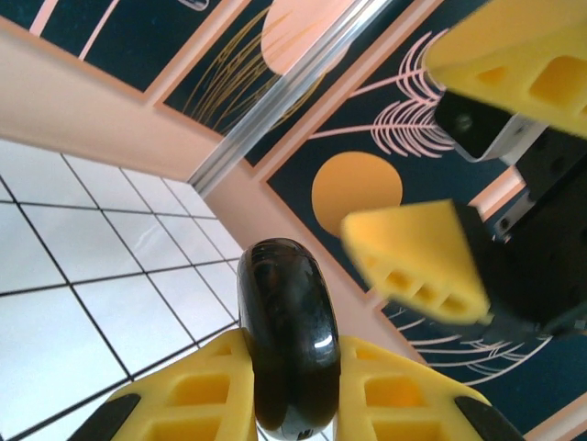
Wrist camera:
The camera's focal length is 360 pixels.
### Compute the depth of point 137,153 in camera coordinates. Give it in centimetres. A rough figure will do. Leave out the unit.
61

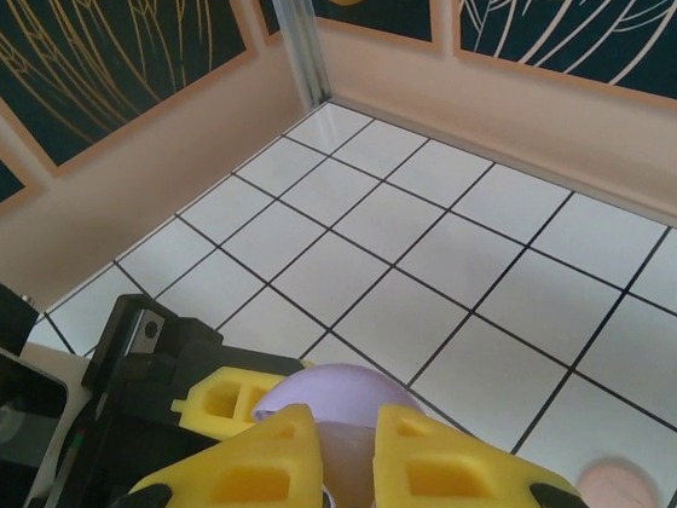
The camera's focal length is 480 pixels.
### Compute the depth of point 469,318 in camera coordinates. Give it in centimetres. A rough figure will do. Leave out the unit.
46

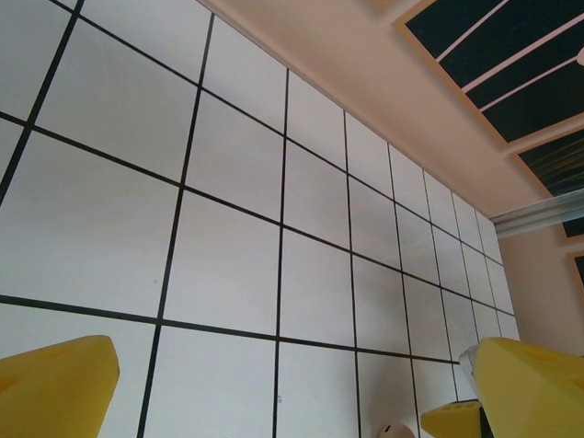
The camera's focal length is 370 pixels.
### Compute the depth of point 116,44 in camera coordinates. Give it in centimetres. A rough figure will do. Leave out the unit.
27

